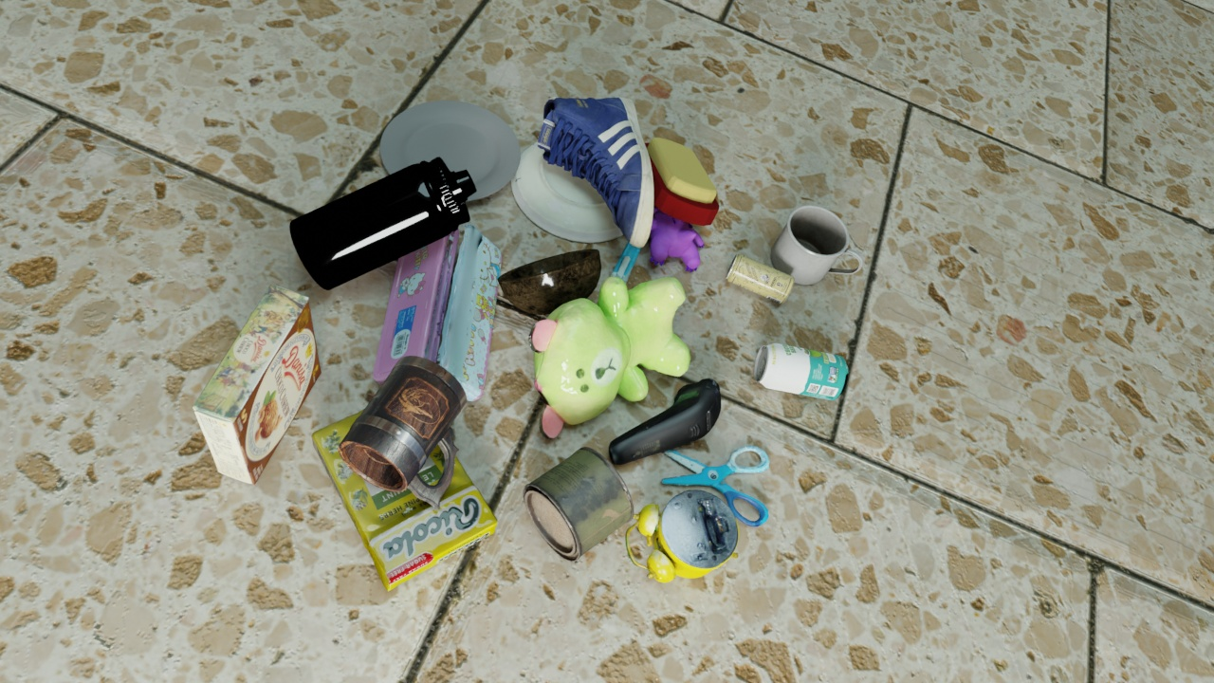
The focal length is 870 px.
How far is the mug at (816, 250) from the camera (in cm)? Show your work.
Edges: (770, 255), (863, 256)
Real span across the line of sight ≈ 12.2 cm
Apparent span = √((863 − 770)² + (256 − 255)²) = 93 px
Depth = focal length × real span / apparent span = 870 × 12.2 / 93 = 114.1 cm
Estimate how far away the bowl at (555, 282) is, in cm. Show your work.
Edges: (502, 296), (601, 264)
Real span across the line of sight ≈ 11.9 cm
Apparent span = √((601 − 502)² + (296 − 264)²) = 104 px
Depth = focal length × real span / apparent span = 870 × 11.9 / 104 = 99.5 cm
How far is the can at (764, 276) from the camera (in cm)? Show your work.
Edges: (730, 266), (791, 291)
Real span across the line of sight ≈ 8.4 cm
Apparent span = √((791 − 730)² + (291 − 266)²) = 66 px
Depth = focal length × real span / apparent span = 870 × 8.4 / 66 = 110.7 cm
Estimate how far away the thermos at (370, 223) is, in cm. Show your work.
Edges: (300, 261), (472, 179)
Real span across the line of sight ≈ 21.0 cm
Apparent span = √((472 − 300)² + (261 − 179)²) = 191 px
Depth = focal length × real span / apparent span = 870 × 21.0 / 191 = 95.7 cm
